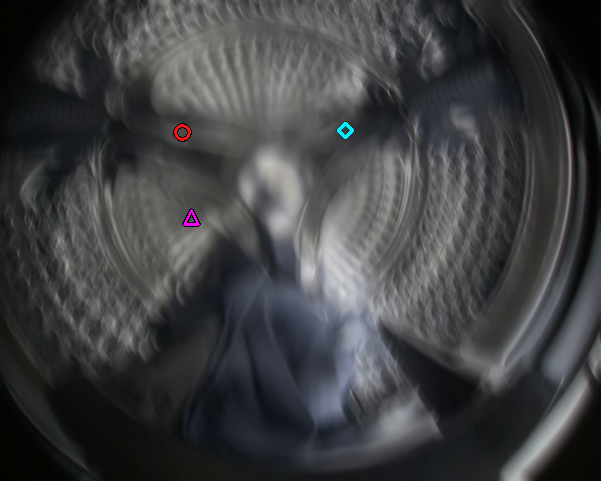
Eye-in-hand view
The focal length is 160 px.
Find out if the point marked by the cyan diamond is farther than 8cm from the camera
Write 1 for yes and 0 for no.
1
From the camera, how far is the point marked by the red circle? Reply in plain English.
Approximately 13.1cm.
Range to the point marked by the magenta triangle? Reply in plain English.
Looks like 17.0cm.
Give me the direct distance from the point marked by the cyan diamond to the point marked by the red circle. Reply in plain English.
They're about 18.9cm apart.
